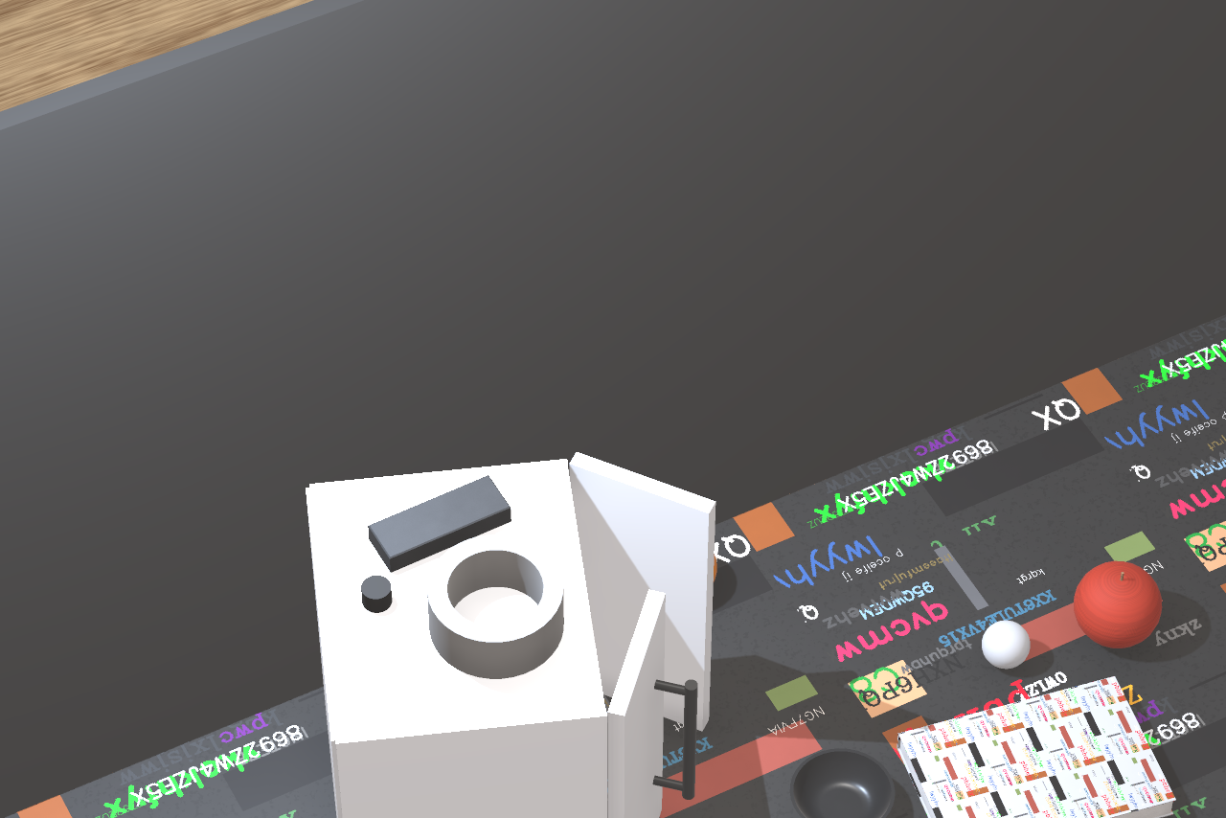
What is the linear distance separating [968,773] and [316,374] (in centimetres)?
74.8

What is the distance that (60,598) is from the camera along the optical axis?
12.655 feet

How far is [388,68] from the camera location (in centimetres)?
355.6

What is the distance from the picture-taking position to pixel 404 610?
324.7cm

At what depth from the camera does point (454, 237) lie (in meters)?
3.761

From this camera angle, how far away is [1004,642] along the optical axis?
140.26 inches

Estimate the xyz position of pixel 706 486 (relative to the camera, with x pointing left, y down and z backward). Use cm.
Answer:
(-9.8, 8.1, -424.4)

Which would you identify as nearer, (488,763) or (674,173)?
(488,763)

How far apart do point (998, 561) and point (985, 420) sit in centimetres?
16.7

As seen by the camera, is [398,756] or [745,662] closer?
[398,756]

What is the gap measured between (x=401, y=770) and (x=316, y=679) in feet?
3.152

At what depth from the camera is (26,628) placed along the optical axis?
3.865 meters

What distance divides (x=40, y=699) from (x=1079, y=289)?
1.190 metres

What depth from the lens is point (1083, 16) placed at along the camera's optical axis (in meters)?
3.986

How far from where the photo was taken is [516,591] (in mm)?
3259

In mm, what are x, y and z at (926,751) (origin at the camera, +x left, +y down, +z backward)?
(-271, 296, -3508)

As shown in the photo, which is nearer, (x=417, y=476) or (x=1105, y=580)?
(x=417, y=476)
